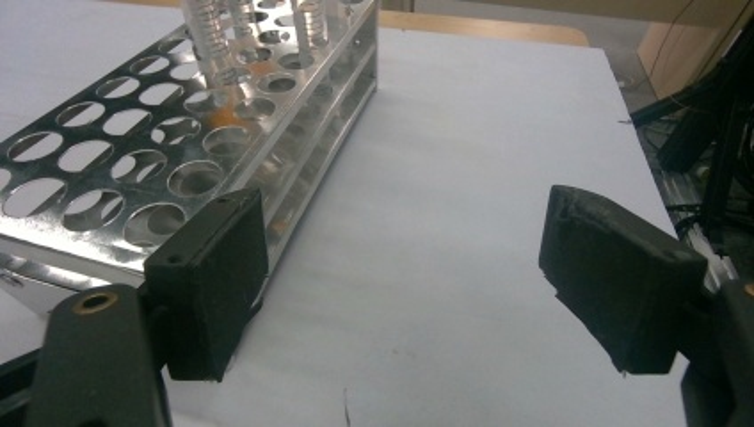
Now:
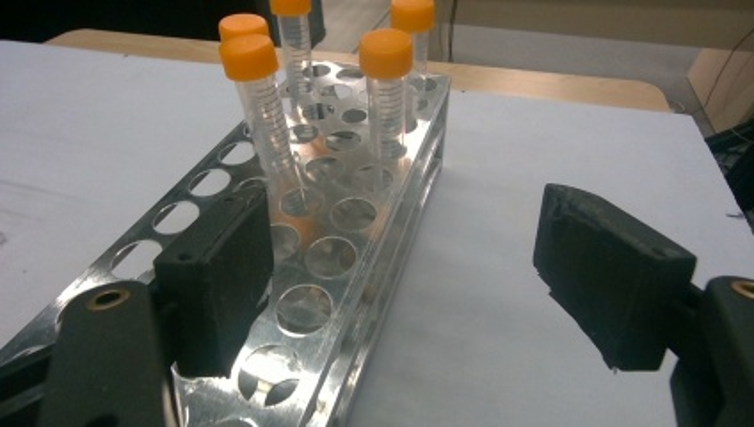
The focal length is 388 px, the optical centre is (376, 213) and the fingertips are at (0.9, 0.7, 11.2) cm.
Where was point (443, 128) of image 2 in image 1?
[374, 47]
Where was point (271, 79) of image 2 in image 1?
out of view
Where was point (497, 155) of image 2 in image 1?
[429, 79]
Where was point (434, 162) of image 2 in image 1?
[368, 81]
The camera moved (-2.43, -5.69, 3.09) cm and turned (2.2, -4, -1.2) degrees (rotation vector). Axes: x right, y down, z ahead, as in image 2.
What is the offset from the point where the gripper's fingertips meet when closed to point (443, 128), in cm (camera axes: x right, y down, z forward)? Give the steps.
In image 1: (374, 47)
Lens distortion: small
Corrected for the turn = (374, 47) rotated by (-2.2, 4, 1.2) degrees = (404, 64)
Shift in y = 64 - 128 = -64 px
Pixels from centre = 64 - 213 = -149 px
Depth = (focal length * move down - pixels from centre * move ahead) / shift = (388 * (-5.69) - (-149) * 3.09) / (-64) = (-2207.72 - (-460.41)) / (-64) = -1747.31 / (-64) = 27.3 cm
Right of the camera = (x - centre x) * depth / focal length = (443 - 376) * 27.3 / 388 = 4.7 cm
Down from the camera = (y - centre y) * depth / focal length = (128 - 213) * 27.3 / 388 = -6.0 cm
Offset = (right, down, depth) - fingertips = (4.7, -6.0, 27.3) - (0.9, 0.7, 11.2) = (3.8, -6.7, 16.1) cm
Between the fingers? no
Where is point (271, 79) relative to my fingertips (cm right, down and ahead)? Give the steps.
In image 1: out of view, so can't triangulate
Estimated depth ~ 15.5 cm
Right of the camera = (x - centre x) * depth / focal length = (271 - 376) * 15.5 / 388 = -4.2 cm
Down from the camera = (y - centre y) * depth / focal length = (79 - 213) * 15.5 / 388 = -5.4 cm
Offset = (right, down, depth) - fingertips = (-4.2, -5.4, 15.5) - (0.9, 0.7, 11.2) = (-5.1, -6.1, 4.3) cm
Between the fingers? no
